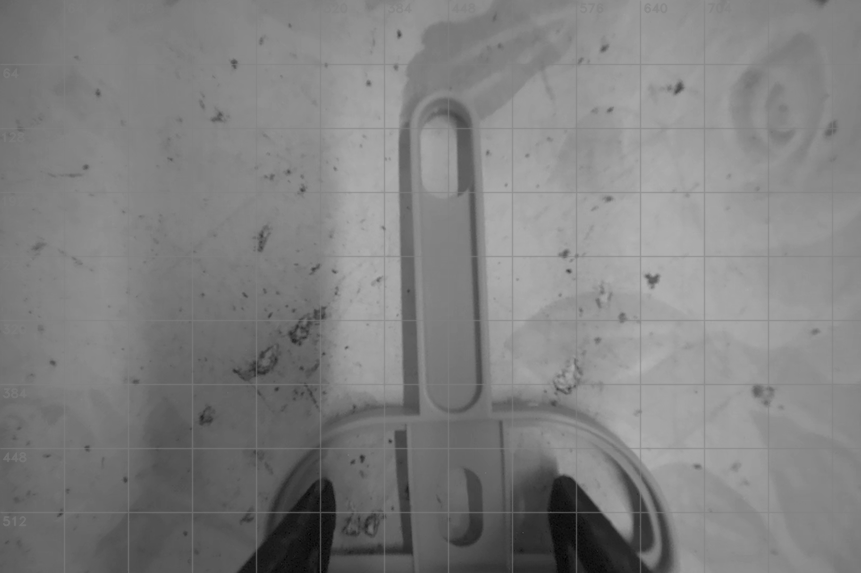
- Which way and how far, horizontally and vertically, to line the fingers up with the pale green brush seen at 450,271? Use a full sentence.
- Aligning the claw with the pale green brush seen at 450,271 in the gripper frame takes 3 millimeters to the right and 50 millimeters up.
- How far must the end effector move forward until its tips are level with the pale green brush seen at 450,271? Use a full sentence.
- Looking down the gripper's axis, the fingertips are behind the pale green brush seen at 450,271 by 30 millimeters.
